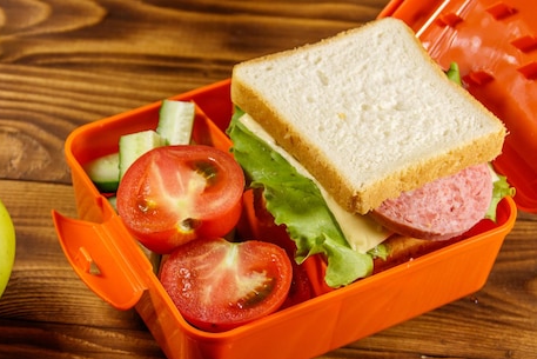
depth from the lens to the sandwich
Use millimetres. around 658 mm
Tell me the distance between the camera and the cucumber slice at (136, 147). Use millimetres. around 700 mm
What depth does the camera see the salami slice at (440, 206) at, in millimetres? around 659 mm
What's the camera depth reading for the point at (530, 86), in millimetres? around 683 mm
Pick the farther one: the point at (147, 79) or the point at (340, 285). the point at (147, 79)
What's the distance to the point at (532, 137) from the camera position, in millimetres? around 682 mm
